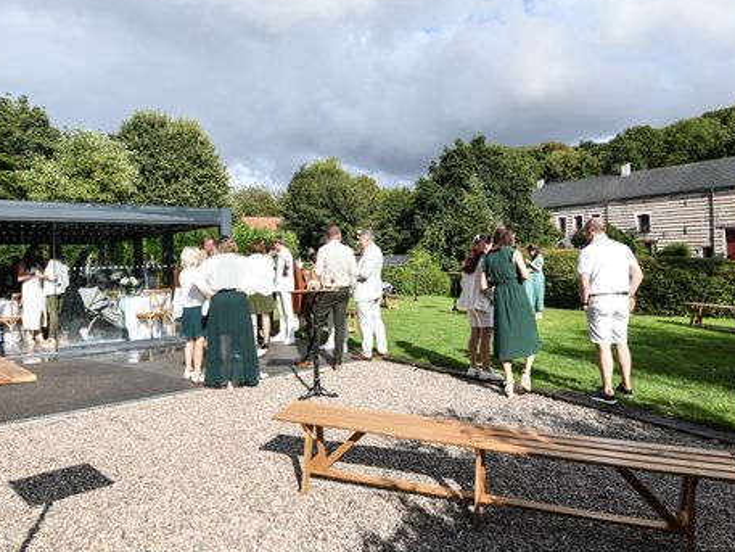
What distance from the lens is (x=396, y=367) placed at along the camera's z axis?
28.6 feet

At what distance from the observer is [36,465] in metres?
4.90

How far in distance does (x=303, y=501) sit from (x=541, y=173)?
73342 millimetres

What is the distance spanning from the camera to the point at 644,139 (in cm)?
7169

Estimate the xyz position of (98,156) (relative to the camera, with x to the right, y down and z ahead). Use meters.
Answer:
(-16.62, -7.37, 36.38)

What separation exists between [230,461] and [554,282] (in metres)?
17.1

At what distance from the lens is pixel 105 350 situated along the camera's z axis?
36.6 ft

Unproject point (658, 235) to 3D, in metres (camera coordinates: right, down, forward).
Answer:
(18.75, -2.60, 38.01)

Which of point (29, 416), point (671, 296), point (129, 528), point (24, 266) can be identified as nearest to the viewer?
point (129, 528)

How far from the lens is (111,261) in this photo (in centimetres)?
1267

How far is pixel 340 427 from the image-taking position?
397cm

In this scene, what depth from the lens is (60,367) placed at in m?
9.49

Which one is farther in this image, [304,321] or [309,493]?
[304,321]

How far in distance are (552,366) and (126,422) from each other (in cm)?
583

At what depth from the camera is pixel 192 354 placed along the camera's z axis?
27.2ft

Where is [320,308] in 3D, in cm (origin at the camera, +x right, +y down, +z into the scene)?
(-63, 43, 804)

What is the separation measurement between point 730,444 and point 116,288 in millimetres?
10697

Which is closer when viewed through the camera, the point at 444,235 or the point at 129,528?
the point at 129,528

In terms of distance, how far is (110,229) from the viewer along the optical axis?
499 inches

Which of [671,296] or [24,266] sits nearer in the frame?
[24,266]

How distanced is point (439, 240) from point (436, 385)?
25.8 meters

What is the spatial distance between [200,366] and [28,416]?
2241 mm

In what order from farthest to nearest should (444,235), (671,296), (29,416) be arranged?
(444,235)
(671,296)
(29,416)
